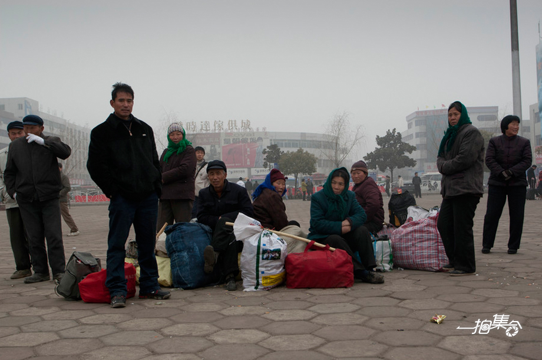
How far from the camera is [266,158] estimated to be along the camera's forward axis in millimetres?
51125

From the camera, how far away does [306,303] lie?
377 centimetres

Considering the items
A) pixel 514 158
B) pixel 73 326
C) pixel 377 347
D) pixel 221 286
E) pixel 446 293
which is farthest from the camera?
pixel 514 158

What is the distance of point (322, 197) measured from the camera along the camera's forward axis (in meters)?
4.84

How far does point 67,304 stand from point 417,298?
2.95 m

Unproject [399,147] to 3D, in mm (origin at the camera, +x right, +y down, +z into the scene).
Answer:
(14023, -3562, 50656)

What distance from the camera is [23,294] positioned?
14.4 feet

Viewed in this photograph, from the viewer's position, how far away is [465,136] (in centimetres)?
478

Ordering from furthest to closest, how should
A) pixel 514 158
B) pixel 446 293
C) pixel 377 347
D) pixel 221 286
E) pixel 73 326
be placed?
pixel 514 158, pixel 221 286, pixel 446 293, pixel 73 326, pixel 377 347

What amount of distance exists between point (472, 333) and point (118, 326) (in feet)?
7.59

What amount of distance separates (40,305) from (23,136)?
7.35 ft

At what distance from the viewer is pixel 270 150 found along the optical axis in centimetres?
5212

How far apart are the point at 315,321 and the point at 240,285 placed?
5.14ft

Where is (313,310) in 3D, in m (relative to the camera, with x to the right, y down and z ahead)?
(0.33, 0.99, 3.54)

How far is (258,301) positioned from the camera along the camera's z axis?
12.9 ft

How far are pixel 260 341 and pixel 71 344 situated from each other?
1146mm

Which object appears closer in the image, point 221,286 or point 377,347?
point 377,347

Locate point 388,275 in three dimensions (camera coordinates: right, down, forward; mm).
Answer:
(1236, 1007, 4891)

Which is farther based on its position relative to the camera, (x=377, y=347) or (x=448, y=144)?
(x=448, y=144)

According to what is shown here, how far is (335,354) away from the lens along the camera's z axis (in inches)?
99.9

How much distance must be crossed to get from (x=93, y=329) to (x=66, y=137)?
6369cm

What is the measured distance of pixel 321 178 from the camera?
58250mm
